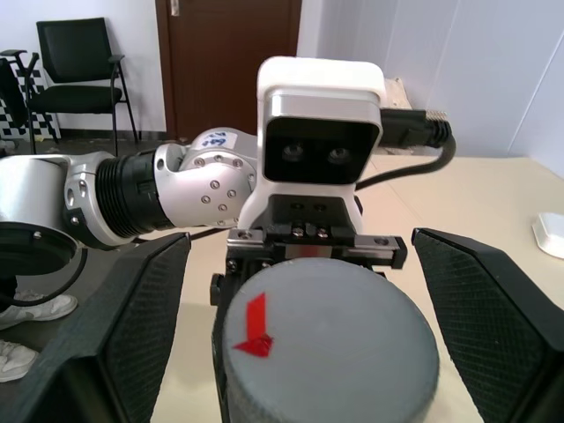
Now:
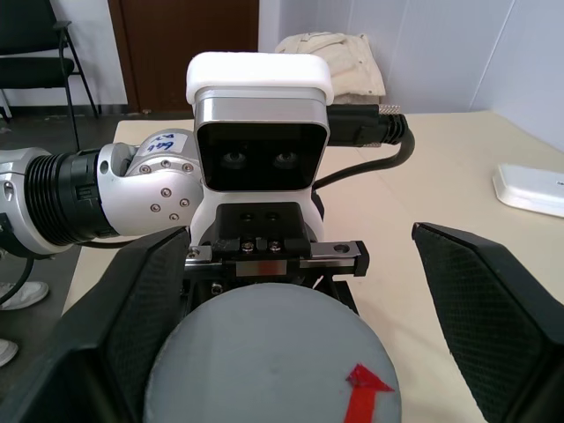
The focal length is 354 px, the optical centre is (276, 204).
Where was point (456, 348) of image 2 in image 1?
on the gripper
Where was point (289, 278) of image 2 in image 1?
hidden
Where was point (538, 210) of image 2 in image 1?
out of view
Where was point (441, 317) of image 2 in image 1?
on the gripper
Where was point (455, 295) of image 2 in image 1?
on the gripper
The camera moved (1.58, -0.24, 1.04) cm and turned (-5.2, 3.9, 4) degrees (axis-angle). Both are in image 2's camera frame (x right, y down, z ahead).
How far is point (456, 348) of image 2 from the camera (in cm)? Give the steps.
Match in image 1: it moves with the camera, so can't triangulate
Depth by eye ≈ 8.1 cm
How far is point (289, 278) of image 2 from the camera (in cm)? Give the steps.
Match in image 1: hidden, so can't triangulate
Depth by eye ≈ 13.9 cm
